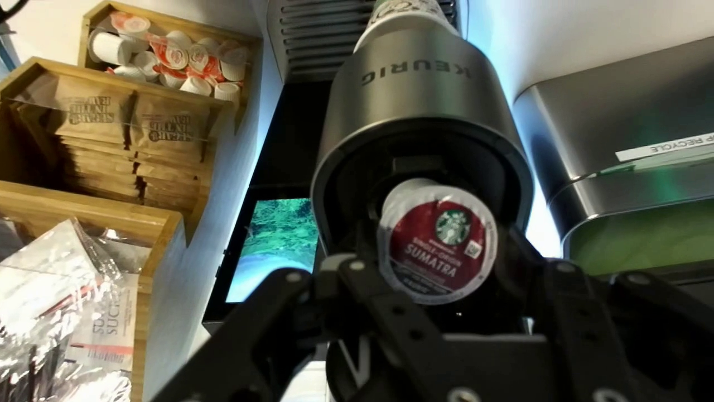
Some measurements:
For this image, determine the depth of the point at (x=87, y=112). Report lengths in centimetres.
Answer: ~32.8 centimetres.
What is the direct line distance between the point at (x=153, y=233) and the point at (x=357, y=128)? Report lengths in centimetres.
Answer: ~16.1 centimetres.
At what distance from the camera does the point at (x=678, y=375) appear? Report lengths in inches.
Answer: ~4.2 inches.
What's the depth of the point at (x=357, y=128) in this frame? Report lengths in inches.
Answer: ~7.4 inches.
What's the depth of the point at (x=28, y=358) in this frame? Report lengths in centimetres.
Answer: ~25.9 centimetres.
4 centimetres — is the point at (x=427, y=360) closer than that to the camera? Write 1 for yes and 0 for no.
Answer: 0
